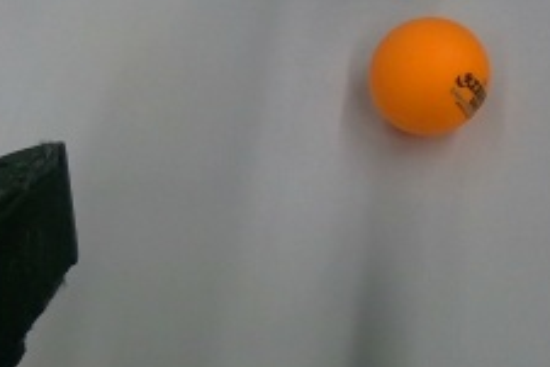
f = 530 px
width of the ping-pong ball:
4 centimeters
the ping-pong ball observed depth:
17 centimeters
